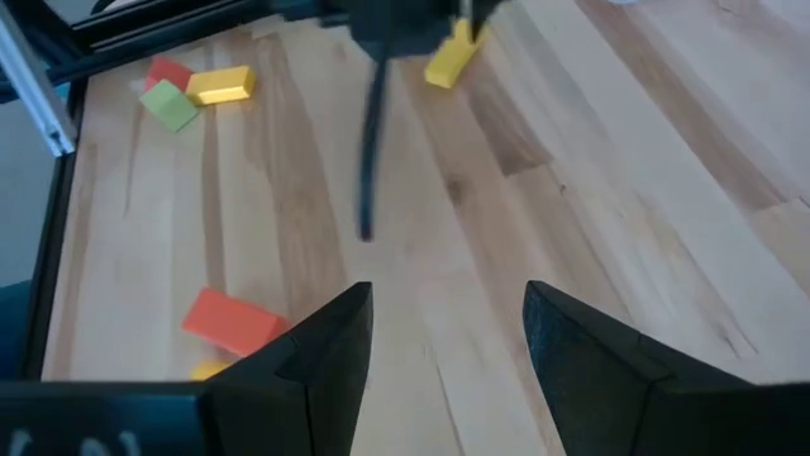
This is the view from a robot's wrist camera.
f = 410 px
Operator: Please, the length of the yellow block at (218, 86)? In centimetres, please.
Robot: about 7 centimetres
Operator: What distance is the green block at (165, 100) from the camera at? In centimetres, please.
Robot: about 37 centimetres
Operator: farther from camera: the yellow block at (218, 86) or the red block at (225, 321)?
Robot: the yellow block
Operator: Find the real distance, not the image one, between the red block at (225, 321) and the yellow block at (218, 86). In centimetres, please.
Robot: about 24 centimetres
